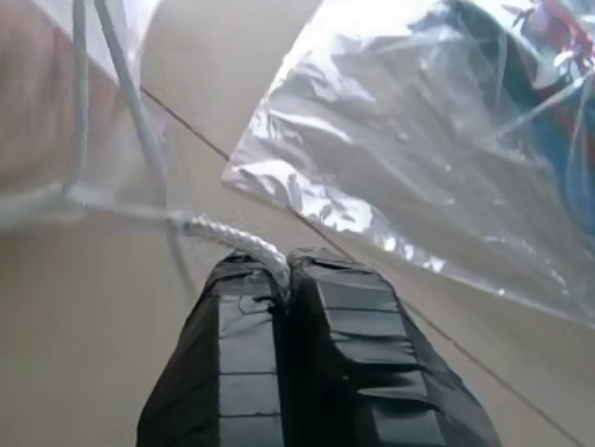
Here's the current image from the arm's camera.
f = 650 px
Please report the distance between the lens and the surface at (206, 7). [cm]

About 30.5 centimeters

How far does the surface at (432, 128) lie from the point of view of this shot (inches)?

About 11.5 inches

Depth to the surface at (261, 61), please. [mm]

About 292 millimeters

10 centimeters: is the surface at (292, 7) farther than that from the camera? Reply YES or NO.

YES

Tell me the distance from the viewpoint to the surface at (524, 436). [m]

About 0.221 meters

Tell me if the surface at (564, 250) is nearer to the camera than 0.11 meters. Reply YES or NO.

NO

